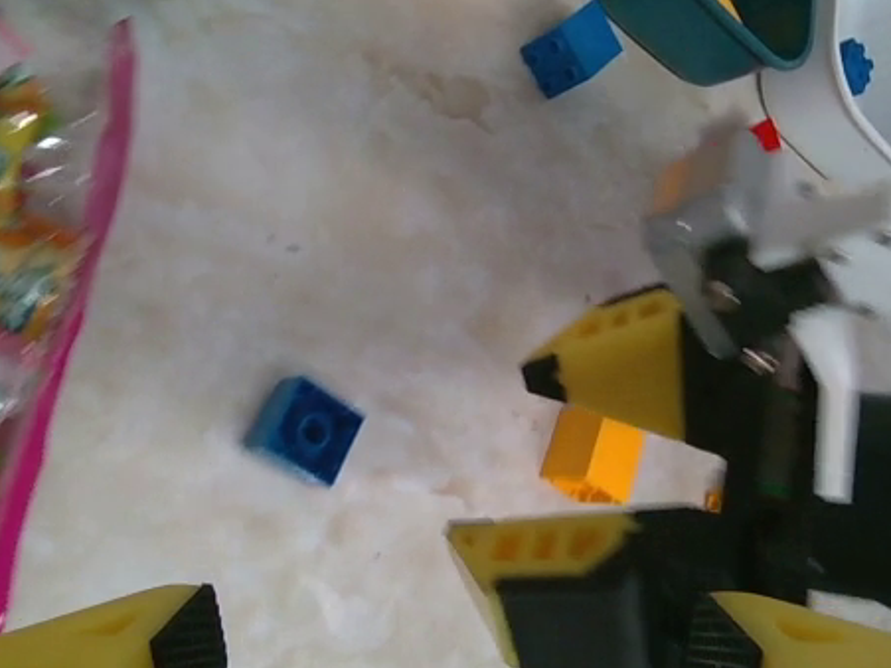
Prompt: Would the orange-yellow brick located at (593, 453) have to move leftward in the image to sit directly above or below the blue lego located at (303, 429)?
Response: yes

Prompt: Starting your eye at the blue lego located at (303, 429) in the image and moving it to the orange-yellow brick located at (593, 453), does your gaze move left or right?
Response: right

